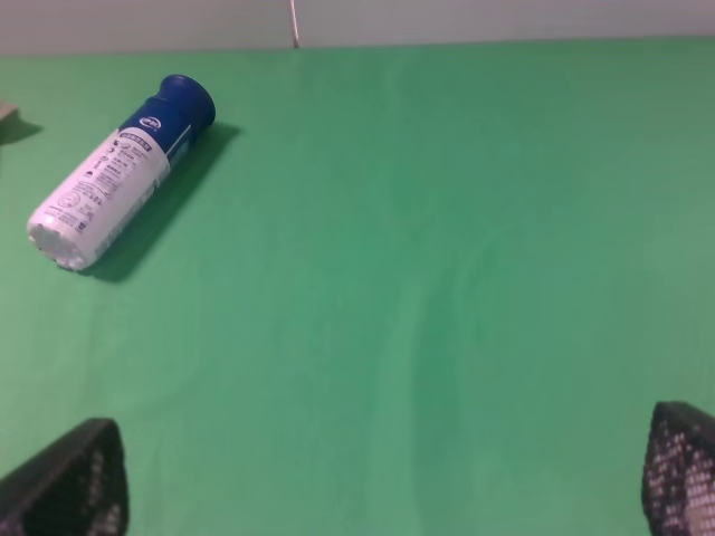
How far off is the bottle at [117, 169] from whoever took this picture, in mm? Estimated at 463 mm.
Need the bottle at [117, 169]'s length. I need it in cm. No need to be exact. About 18 cm.
